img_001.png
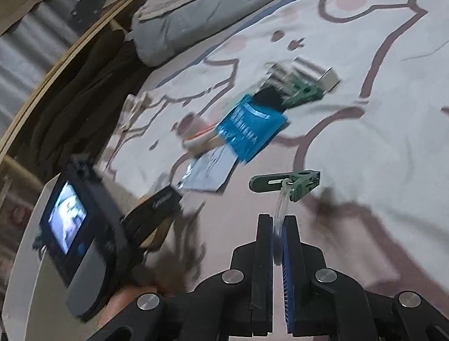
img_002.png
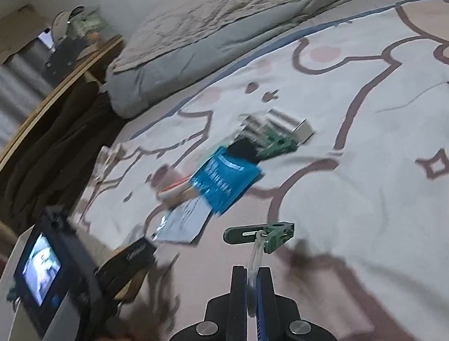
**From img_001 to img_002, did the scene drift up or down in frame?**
down

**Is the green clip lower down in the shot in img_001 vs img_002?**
no

